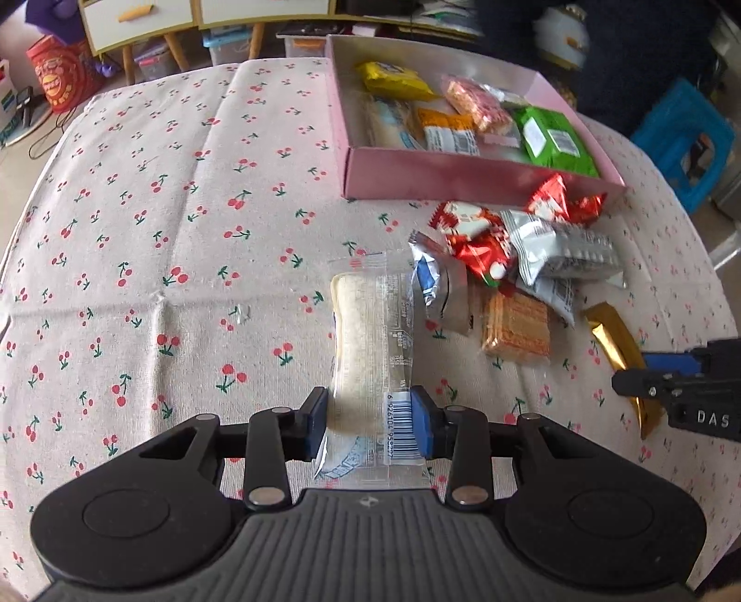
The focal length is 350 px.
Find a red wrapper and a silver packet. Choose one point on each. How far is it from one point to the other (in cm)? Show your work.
Red wrapper: pixel (549, 203), depth ≈ 21.3 cm
Silver packet: pixel (441, 277), depth ≈ 18.0 cm
Gap in the image plane ≈ 10.9 cm
Depth gap = 21.3 - 18.0 = 3.3 cm
Total distance = √(gap in the image plane² + depth gap²) = √(10.9² + 3.3²) = 11.4 cm
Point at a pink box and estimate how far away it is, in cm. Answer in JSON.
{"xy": [376, 174], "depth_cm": 20.1}
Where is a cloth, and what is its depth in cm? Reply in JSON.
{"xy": [184, 222], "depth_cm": 20.0}
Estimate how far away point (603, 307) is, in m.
0.208
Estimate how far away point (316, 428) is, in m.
0.112
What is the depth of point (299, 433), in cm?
10.0
